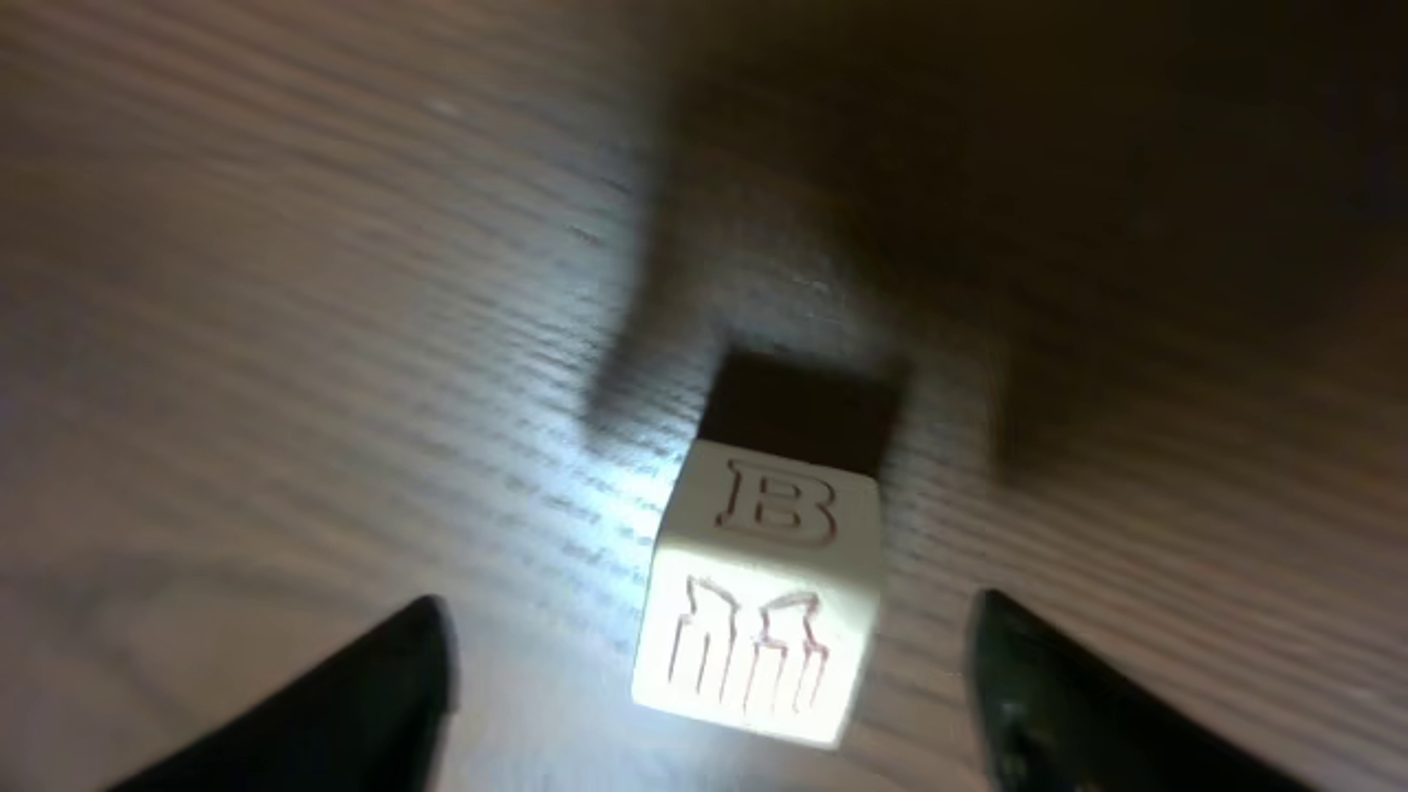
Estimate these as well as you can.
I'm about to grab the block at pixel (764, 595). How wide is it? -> 29 mm, roughly.
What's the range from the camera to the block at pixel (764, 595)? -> 91 mm, roughly.
